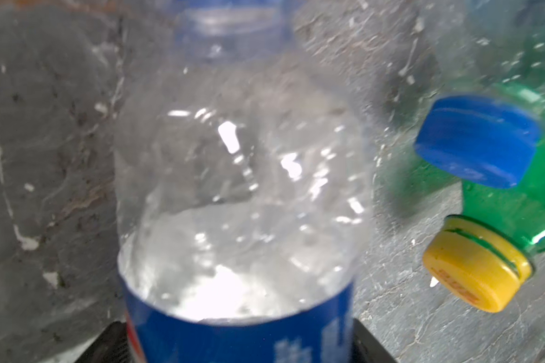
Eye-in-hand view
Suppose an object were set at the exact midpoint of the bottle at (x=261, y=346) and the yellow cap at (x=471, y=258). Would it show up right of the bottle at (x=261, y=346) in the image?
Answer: yes
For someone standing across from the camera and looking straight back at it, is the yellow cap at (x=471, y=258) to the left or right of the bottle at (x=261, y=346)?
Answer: left
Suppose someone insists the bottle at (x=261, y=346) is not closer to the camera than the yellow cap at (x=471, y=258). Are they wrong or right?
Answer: wrong
